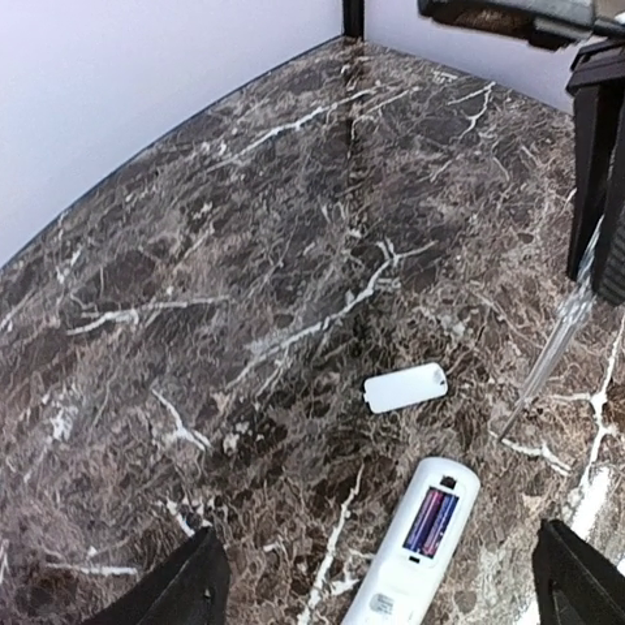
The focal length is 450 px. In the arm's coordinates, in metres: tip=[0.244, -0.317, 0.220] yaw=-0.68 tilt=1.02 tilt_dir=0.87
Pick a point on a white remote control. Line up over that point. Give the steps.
White remote control: at (404, 576)
Spot straight below the gripper: (372, 573)
Error right in the image ≈ 0.019 m
Error up in the image ≈ -0.003 m
Image right, in the arm's axes = (cos(yaw), sin(yaw)) = (cos(-0.68), sin(-0.68)) = (0.778, -0.629)
Image up, in the arm's axes = (-sin(yaw), cos(yaw)) = (0.629, 0.778)
Move = error right * image right + error up * image up = 0.019 * (0.778, -0.629) + (-0.003) * (0.629, 0.778) = (0.013, -0.014) m
Target = tip + move = (0.244, -0.317) + (0.013, -0.014) = (0.257, -0.331) m
Distance to move = sqrt(0.013^2 + (-0.014)^2) = 0.019 m
Lined up already (within 0.02 m)? 0.019 < 0.02, so yes
